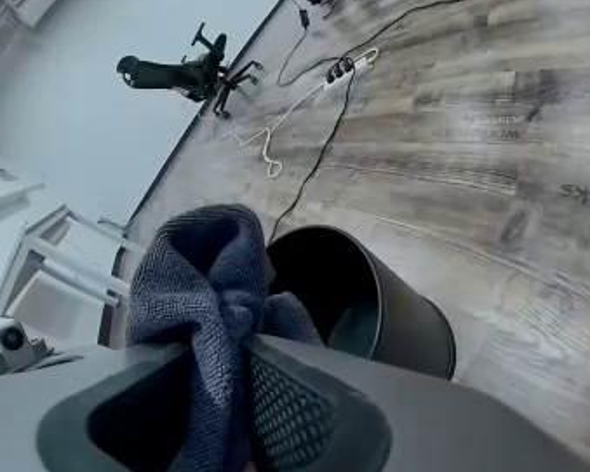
> Report the depth value at the cloth near column 204, row 260.
Approximately 0.11 metres.
> Based on this photo, what's the distance between the surface at column 68, row 330 and the cloth near column 204, row 260?
Approximately 1.94 metres.
> Need the farther of the surface at column 117, row 9 and the surface at column 68, row 330 from the camera.
The surface at column 117, row 9.
> Determine the distance from the surface at column 143, row 183 to the surface at column 157, row 272.
Approximately 3.72 metres.
